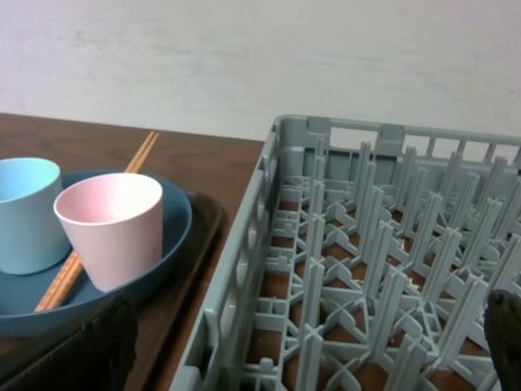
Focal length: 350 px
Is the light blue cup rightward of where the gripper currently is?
no
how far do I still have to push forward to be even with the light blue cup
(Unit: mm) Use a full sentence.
Ignoring sideways offset, the light blue cup is ahead of the fingertips along the gripper's axis by 206 mm.
